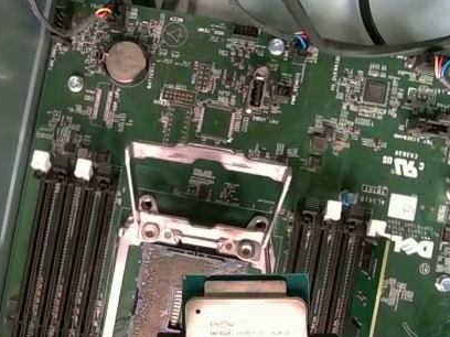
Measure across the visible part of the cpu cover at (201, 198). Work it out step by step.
Actual size: about 4.9 cm
Endpoints: (189, 247), (215, 147)
Size in pixels = sqrt((215 - 189)^2 + (247 - 147)^2) = 103 px
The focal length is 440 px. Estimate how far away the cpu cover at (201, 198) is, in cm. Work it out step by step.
Distance = focal length * actual size / size in pixels = 440 * 4.9 / 103 = 20.9 cm
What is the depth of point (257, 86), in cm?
20.2
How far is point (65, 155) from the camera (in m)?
0.199
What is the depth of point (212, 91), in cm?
21.4
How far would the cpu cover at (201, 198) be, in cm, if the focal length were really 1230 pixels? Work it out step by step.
Distance = focal length * actual size / size in pixels = 1230 * 4.9 / 103 = 58.5 cm
